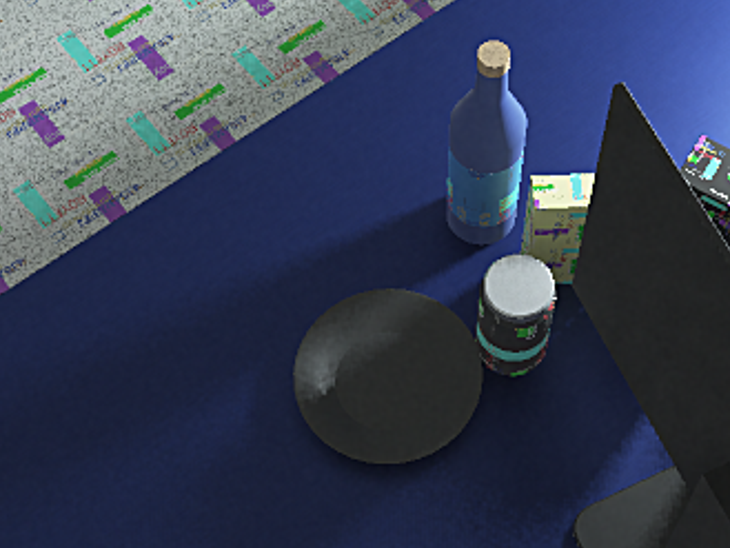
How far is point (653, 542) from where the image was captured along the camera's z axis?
1400 mm

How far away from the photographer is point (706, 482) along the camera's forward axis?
1.15 meters

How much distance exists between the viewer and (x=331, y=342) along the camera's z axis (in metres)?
1.51

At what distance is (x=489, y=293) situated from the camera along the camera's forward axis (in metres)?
1.38

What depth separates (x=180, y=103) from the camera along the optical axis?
8.729 feet

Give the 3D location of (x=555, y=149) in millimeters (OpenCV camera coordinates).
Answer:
(215, -140, 1617)

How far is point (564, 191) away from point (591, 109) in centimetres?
27.2

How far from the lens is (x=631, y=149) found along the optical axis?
1.09m

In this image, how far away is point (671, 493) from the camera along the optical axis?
1.42m

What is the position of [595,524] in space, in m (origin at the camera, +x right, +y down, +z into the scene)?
(0.225, 0.244, 1.410)

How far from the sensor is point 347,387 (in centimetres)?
149.1

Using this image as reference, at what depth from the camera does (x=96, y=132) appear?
8.652 ft

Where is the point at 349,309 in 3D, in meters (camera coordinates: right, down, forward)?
(-0.016, 0.037, 1.515)
